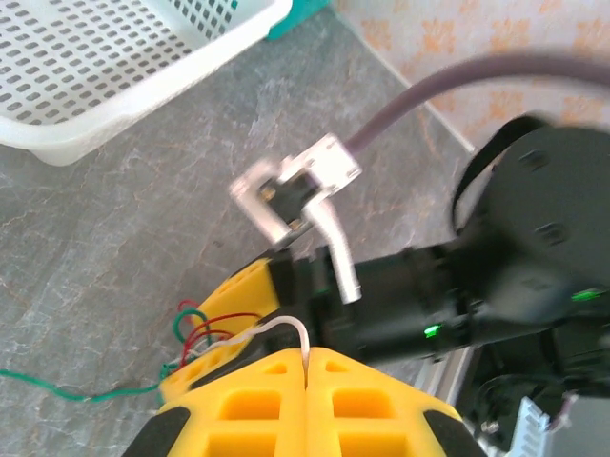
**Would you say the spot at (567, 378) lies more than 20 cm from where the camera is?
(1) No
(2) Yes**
2

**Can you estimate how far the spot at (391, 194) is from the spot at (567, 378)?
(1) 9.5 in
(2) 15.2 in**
1

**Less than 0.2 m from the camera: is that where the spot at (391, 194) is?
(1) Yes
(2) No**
2

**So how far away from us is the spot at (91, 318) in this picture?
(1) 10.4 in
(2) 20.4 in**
1

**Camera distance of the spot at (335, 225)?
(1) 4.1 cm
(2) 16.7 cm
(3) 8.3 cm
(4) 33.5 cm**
2

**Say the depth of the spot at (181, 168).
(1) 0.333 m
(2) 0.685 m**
1

